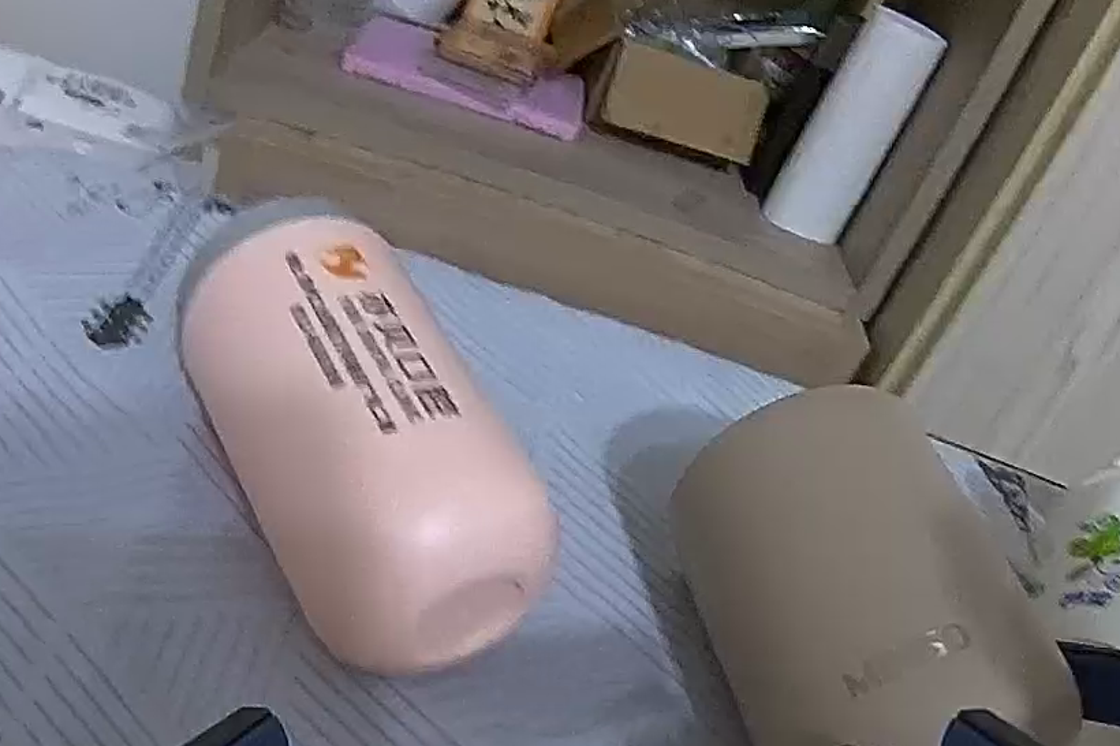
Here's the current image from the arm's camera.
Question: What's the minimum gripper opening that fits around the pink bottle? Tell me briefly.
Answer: Approximately 5.8 centimeters.

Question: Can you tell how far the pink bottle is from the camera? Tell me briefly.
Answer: Roughly 19.9 centimeters.

